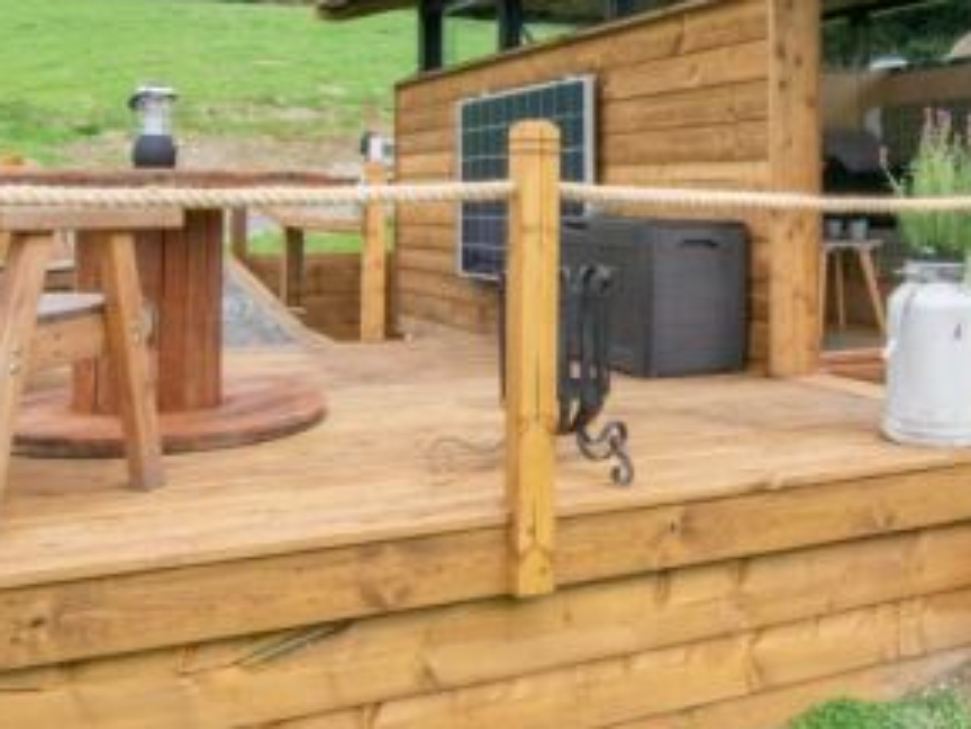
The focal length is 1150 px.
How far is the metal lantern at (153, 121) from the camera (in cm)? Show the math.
Opposite edges: (152, 83), (154, 170)
Real span ≈ 26.3 cm
Span in pixels = √((154 - 152)² + (170 - 83)²) = 87 px
Distance from the camera = focal length × real span / span in pixels = 1150 × 26.3 / 87 = 347.6 cm
